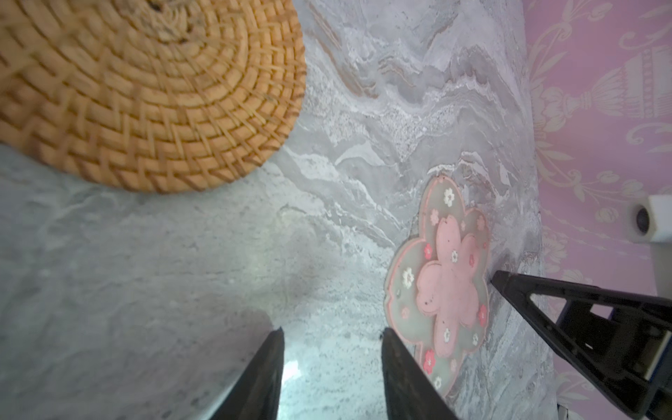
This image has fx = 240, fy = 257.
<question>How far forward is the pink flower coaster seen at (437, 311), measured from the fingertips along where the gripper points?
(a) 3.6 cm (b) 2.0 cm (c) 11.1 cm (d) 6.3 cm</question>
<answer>d</answer>
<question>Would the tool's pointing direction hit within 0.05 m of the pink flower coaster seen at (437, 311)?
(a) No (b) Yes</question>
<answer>a</answer>
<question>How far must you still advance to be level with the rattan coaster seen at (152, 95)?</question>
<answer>1.9 cm</answer>
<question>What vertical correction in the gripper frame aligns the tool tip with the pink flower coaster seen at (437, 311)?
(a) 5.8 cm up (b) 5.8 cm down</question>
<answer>b</answer>
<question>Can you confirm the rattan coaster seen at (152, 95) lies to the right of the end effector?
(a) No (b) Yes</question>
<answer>a</answer>
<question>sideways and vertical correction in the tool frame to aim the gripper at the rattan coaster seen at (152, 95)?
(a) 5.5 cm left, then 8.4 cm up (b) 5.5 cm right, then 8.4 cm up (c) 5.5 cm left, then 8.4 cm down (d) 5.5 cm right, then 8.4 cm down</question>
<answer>a</answer>
